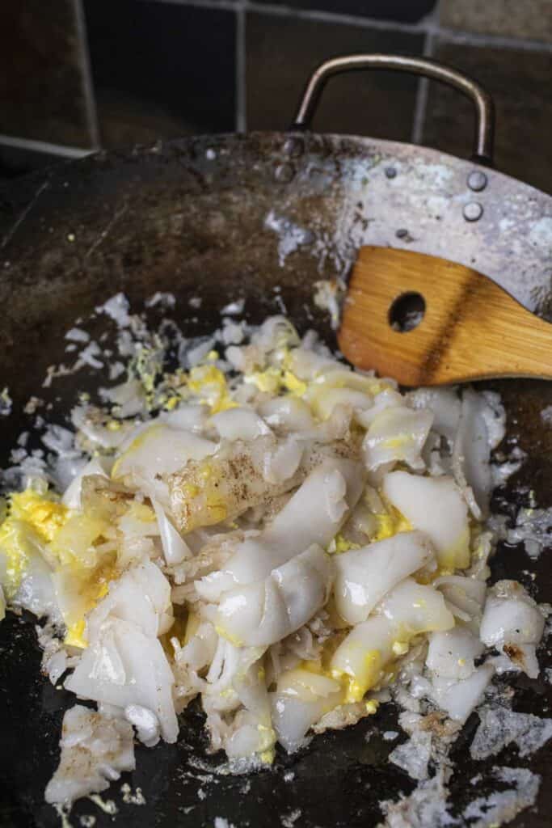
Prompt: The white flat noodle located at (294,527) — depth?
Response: Roughly 54.9 centimeters from the viewpoint.

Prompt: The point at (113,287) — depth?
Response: Roughly 67.2 centimeters from the viewpoint.

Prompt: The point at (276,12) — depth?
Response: Roughly 80.4 centimeters from the viewpoint.

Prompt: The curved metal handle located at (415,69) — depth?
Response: Roughly 63.9 centimeters from the viewpoint.

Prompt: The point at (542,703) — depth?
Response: Roughly 52.6 centimeters from the viewpoint.

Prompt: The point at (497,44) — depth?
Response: Roughly 75.4 centimeters from the viewpoint.

